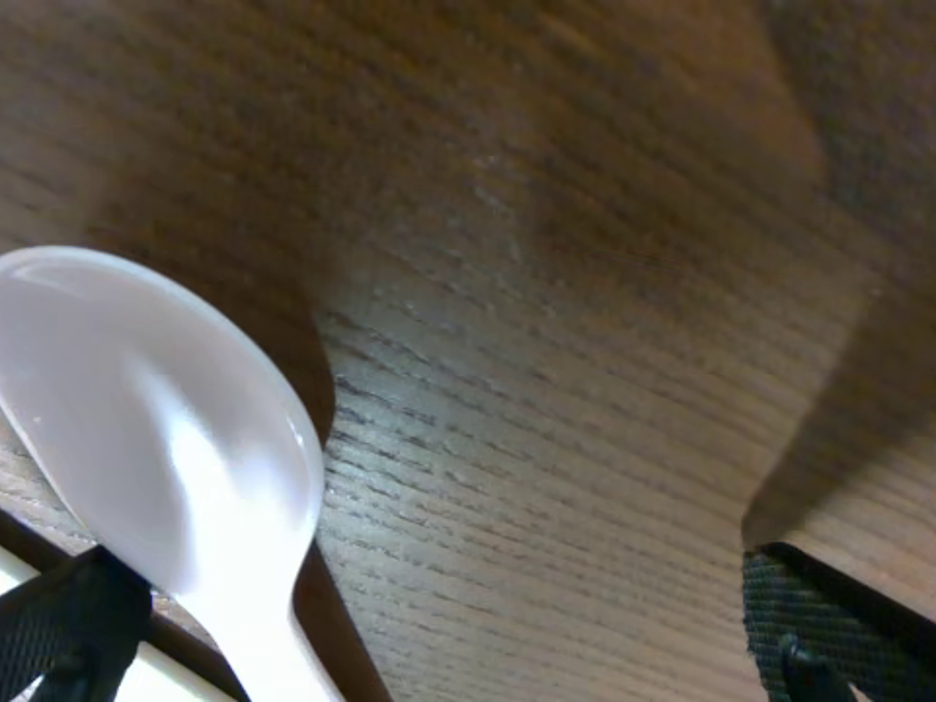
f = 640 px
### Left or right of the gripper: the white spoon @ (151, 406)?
Left

